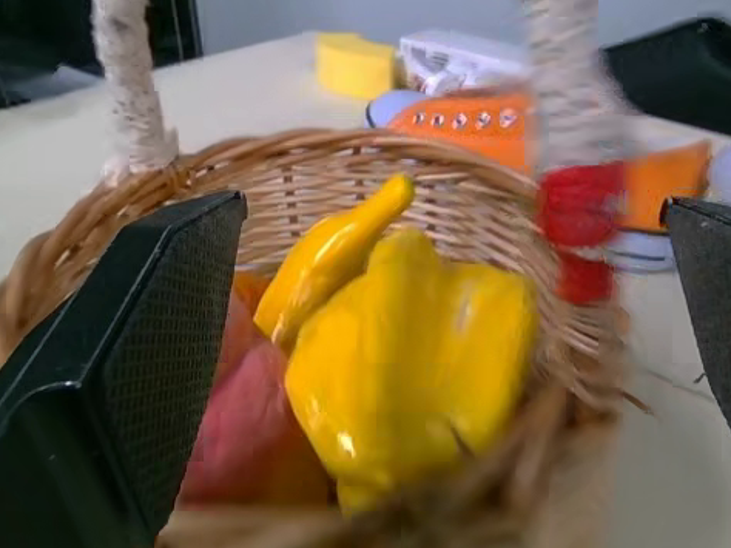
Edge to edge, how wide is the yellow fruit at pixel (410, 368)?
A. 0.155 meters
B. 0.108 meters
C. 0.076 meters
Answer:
C. 0.076 meters
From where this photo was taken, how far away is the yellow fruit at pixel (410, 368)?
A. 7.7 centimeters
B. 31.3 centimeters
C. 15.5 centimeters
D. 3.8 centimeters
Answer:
C. 15.5 centimeters
